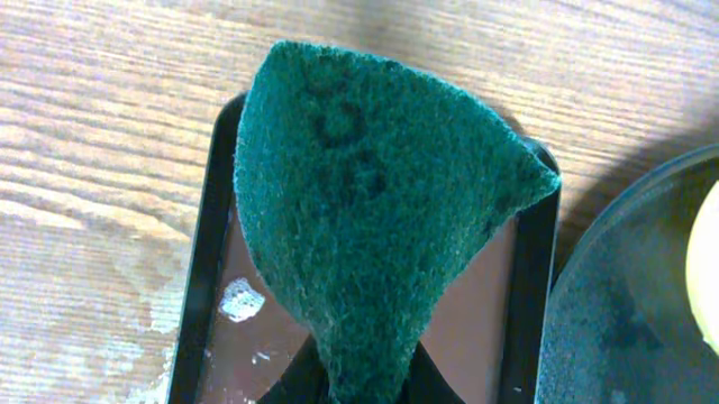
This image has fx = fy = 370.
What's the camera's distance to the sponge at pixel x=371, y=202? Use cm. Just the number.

6.6

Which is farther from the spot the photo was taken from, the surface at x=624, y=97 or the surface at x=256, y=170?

surface at x=624, y=97

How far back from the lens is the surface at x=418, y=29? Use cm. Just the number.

24.1

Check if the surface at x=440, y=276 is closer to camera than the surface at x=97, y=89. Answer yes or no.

yes

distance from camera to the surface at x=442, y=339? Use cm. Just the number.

21.9

